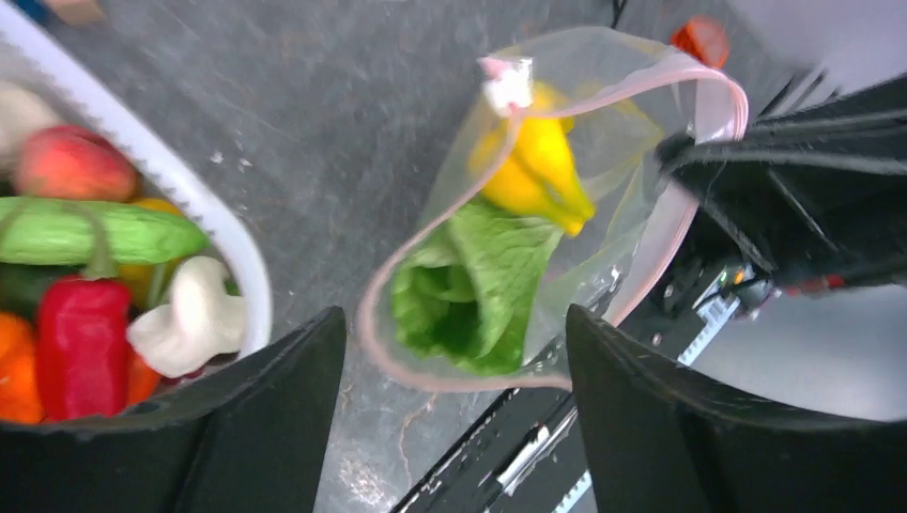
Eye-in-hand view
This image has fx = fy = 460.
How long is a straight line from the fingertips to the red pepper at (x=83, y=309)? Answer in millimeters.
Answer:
266
